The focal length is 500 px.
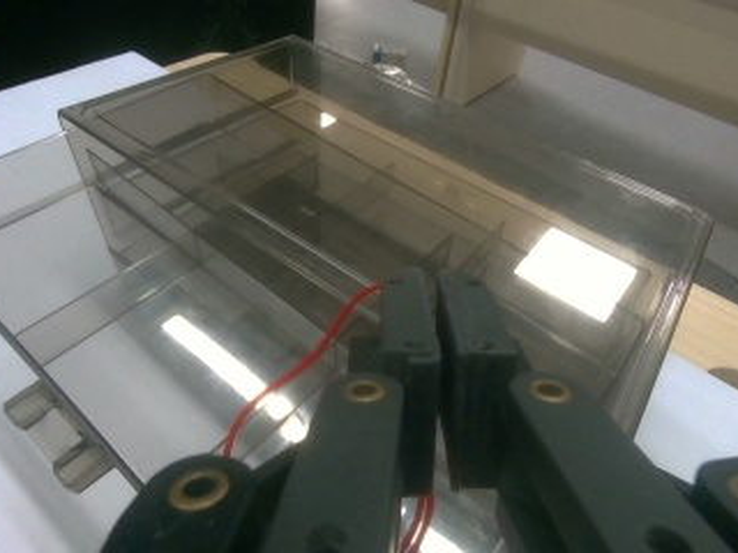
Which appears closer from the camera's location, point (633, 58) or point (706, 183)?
point (633, 58)

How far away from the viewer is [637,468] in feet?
0.18

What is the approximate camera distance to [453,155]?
232 millimetres

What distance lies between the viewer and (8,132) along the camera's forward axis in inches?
14.68

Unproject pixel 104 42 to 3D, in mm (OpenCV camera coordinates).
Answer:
(-459, -408, 880)

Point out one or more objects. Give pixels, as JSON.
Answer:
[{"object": "thin red wire", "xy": [294, 372]}, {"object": "small clear latch", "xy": [51, 438]}]

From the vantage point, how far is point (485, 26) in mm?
1444

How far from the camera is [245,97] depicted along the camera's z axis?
0.819 ft

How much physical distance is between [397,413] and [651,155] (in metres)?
1.98

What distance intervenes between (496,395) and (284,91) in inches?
9.08

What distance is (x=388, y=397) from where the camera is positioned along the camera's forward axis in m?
0.07

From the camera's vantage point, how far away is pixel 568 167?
21.5 centimetres

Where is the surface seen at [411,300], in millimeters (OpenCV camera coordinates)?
(8, 4, 91)

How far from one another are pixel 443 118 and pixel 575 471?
20.7 centimetres

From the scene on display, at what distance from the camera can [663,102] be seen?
6.573ft

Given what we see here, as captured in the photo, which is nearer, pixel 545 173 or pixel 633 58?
pixel 545 173

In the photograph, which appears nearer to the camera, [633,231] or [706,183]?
[633,231]

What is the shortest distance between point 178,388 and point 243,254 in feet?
0.34
